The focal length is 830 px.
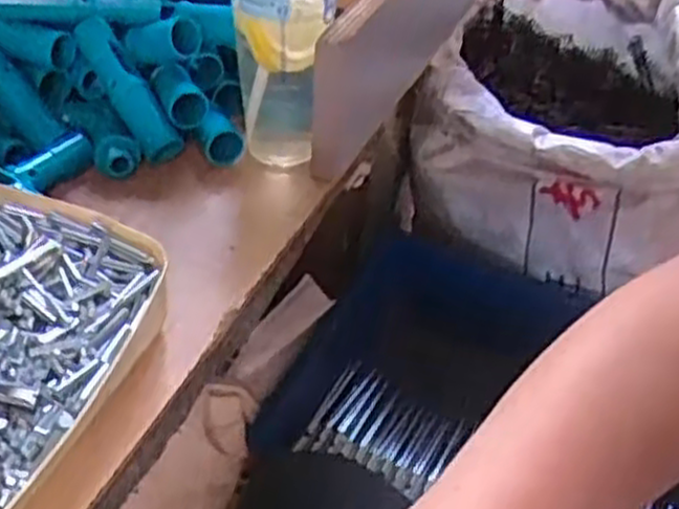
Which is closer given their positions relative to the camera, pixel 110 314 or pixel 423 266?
pixel 110 314

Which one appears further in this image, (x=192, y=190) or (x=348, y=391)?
(x=348, y=391)

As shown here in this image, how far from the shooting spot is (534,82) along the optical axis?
1.059 metres

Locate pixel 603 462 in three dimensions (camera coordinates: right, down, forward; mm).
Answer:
(98, 78, 330)

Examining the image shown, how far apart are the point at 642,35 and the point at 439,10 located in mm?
260

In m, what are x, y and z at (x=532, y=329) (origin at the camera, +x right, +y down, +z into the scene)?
(0.178, 0.070, 0.813)

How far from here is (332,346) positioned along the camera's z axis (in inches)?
32.26

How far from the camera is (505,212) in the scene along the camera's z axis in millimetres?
788

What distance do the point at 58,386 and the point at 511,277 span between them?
1.652ft

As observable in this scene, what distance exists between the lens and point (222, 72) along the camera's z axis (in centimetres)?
66.7

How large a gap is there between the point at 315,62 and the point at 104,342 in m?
0.260

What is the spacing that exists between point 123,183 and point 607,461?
398 mm

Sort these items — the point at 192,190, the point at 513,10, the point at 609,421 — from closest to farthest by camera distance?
the point at 609,421, the point at 192,190, the point at 513,10

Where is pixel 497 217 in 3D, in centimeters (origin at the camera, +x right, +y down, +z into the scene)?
(14.3, -3.4, 79.6)

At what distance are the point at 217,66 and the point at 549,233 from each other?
12.98 inches

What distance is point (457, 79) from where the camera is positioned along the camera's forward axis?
2.660ft

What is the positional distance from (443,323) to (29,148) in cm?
41.6

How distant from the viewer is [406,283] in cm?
80.1

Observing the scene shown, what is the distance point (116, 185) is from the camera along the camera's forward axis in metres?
0.603

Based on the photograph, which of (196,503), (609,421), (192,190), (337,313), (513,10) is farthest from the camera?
(513,10)

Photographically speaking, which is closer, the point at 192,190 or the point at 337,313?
the point at 192,190

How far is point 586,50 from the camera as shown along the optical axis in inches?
48.35

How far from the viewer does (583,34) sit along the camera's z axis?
1220mm
